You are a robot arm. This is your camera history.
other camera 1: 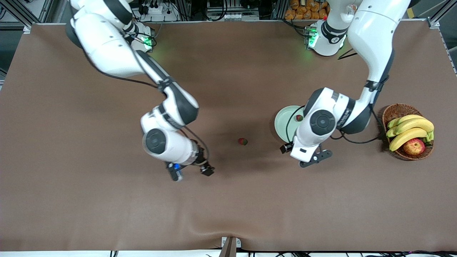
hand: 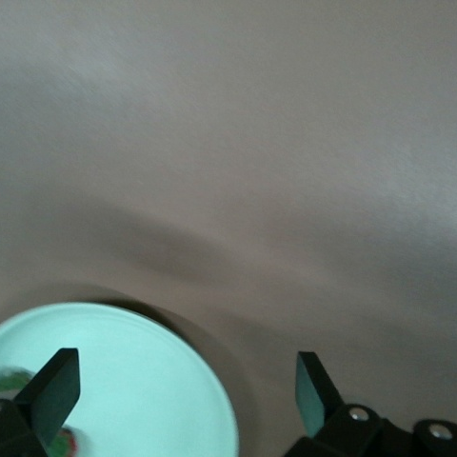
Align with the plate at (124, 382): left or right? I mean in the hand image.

Left.

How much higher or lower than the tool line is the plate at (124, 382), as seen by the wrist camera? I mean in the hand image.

Down: 2.2 in.

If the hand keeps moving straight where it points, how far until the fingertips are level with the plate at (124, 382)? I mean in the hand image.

Approximately 4.0 in.

